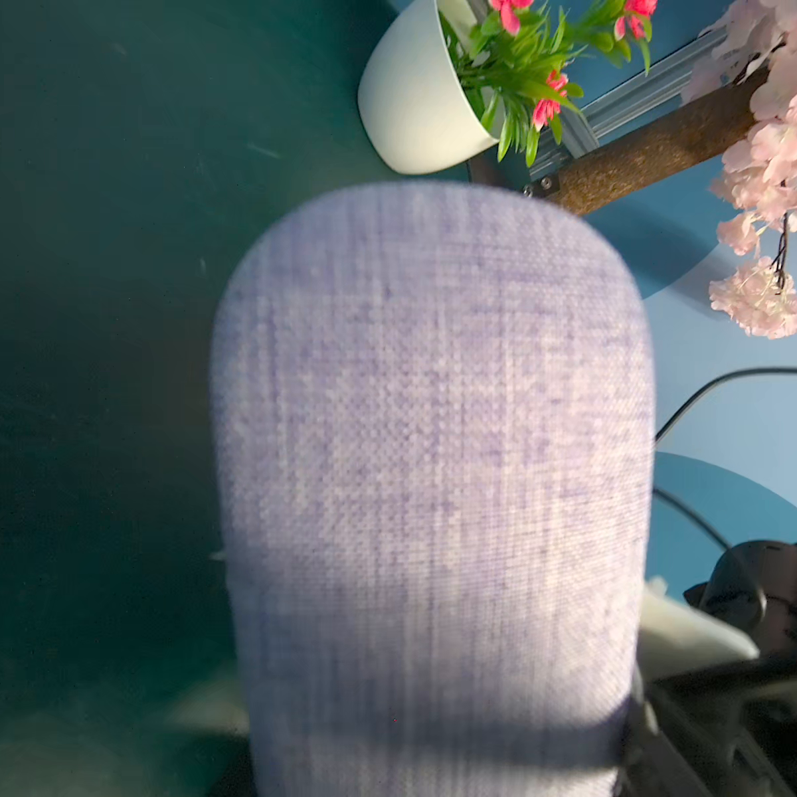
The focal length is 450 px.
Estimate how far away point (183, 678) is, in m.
0.17
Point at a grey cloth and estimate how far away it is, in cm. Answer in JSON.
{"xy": [436, 394], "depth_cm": 5.6}
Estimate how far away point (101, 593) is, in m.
0.15
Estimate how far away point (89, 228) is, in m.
0.17
